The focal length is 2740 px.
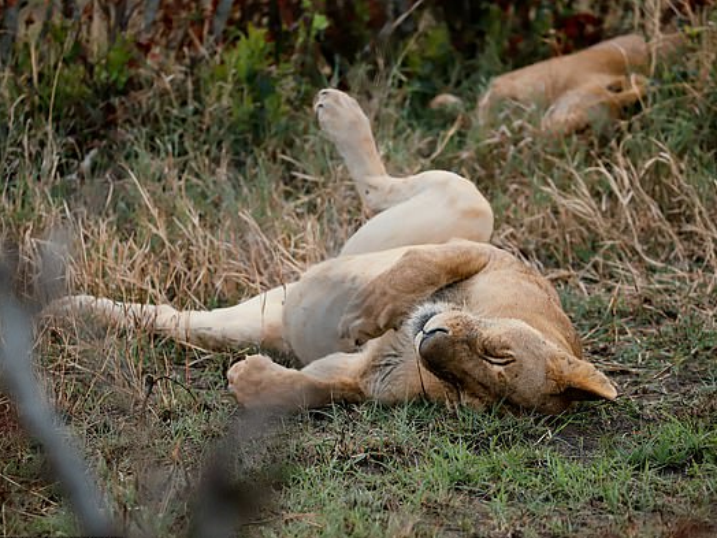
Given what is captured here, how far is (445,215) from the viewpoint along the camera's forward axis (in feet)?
33.4

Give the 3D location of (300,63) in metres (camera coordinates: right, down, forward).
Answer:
(-0.32, -1.13, 15.02)

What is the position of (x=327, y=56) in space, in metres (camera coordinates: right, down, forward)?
(-0.18, -1.21, 15.61)

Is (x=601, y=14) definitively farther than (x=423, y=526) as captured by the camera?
Yes

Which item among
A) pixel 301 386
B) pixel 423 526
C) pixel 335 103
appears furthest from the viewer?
pixel 335 103

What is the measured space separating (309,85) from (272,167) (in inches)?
61.1

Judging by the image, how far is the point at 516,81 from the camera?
1480cm

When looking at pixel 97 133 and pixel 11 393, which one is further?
pixel 97 133

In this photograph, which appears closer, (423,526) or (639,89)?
(423,526)

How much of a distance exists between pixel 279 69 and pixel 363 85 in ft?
2.16

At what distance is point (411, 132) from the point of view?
1423cm

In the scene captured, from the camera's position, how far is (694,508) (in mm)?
7502

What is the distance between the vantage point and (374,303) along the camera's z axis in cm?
910

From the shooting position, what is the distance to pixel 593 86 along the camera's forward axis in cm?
1444

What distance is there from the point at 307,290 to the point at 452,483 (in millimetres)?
2035

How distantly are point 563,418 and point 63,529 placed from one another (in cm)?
267

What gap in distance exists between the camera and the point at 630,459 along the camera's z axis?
826 cm

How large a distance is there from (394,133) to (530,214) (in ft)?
4.36

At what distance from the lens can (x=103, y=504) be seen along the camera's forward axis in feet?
21.7

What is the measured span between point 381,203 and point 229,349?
42.1 inches

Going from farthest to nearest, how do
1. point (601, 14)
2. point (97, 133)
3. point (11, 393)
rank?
point (601, 14) > point (97, 133) > point (11, 393)

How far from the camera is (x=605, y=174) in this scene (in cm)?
1309

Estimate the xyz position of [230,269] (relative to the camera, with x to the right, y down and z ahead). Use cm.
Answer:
(-53, 0, 1142)
